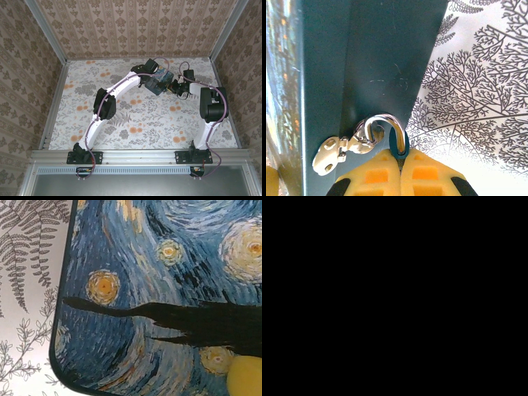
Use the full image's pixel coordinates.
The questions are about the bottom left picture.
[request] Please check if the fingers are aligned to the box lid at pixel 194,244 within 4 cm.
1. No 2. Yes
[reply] 1
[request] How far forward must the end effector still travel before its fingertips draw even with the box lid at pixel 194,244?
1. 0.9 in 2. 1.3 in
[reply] 1
